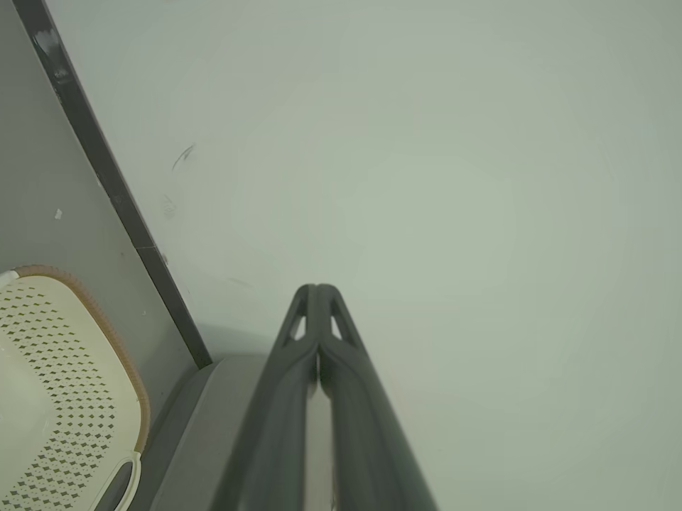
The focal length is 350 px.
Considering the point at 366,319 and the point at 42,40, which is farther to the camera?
the point at 366,319

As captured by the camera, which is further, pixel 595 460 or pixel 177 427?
pixel 595 460

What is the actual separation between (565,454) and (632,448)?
0.143 meters

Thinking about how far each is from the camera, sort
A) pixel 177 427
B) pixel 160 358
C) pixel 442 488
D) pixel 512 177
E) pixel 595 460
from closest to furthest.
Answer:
1. pixel 512 177
2. pixel 177 427
3. pixel 160 358
4. pixel 595 460
5. pixel 442 488

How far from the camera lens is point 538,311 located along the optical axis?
0.629 meters

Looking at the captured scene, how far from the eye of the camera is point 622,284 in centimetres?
57.7

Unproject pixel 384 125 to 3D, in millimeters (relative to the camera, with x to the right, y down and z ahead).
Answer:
(60, -178, 483)

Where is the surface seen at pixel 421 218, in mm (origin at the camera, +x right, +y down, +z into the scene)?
(126, -56, 556)

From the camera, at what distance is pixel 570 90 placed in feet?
1.423

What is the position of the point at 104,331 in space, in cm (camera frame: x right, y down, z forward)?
(-27.4, 8.9, 39.1)

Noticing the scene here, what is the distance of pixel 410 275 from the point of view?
0.618 metres

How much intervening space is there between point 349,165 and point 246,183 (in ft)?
0.551

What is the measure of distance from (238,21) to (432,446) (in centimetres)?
97.7

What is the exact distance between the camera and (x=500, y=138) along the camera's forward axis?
1.562 feet

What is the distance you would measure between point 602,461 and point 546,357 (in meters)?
0.418

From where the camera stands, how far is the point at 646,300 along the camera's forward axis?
1.936 feet

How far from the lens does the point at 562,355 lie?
0.680 meters

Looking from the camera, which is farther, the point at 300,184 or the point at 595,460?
the point at 595,460

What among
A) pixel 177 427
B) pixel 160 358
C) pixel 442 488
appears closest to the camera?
pixel 177 427

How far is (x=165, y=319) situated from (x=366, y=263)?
1.450 feet

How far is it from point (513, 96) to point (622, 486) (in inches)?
41.29

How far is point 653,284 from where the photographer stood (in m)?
0.572

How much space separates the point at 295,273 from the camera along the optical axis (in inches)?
25.34
